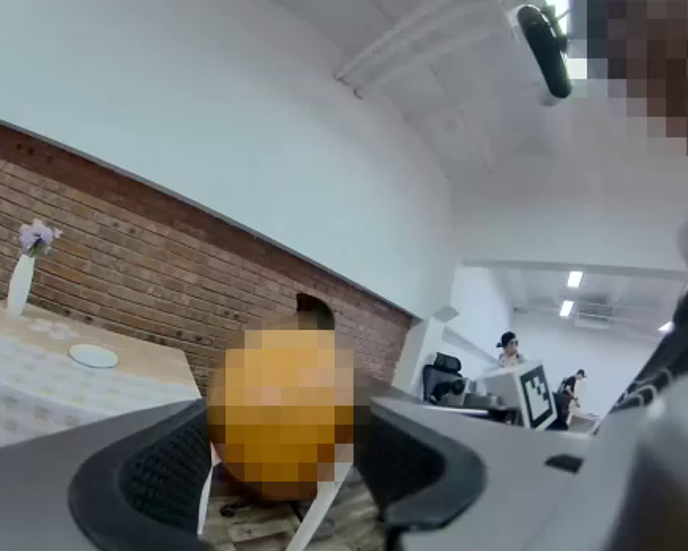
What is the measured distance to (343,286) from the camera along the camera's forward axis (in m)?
1.799

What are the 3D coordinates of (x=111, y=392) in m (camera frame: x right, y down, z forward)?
(-0.550, 0.294, 0.368)

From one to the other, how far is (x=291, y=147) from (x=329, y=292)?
3.254 ft

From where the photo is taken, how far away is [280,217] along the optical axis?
1257mm

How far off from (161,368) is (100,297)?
54.6 centimetres

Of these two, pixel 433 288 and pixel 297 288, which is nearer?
pixel 297 288

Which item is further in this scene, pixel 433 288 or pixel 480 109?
pixel 433 288

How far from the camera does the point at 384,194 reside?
188.9 centimetres

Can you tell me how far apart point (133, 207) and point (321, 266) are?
1106 mm

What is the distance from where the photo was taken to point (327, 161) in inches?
58.26

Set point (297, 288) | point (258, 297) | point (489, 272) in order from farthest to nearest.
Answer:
point (489, 272), point (297, 288), point (258, 297)

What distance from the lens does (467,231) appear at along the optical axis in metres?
2.579

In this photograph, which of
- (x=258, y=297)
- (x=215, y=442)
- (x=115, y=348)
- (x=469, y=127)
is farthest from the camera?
(x=469, y=127)

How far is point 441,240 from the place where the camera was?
2604mm

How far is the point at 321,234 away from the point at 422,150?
1638 mm

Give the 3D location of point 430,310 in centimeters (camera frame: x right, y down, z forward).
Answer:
(87.3, 34.3, 242.4)

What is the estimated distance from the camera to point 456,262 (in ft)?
8.013

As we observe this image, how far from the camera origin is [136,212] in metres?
0.843

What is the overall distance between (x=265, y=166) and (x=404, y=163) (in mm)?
1396

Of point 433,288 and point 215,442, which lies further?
point 433,288

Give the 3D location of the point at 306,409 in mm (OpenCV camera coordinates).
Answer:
(-13, 53, 86)

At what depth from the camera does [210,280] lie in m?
1.125

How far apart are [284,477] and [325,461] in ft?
0.058
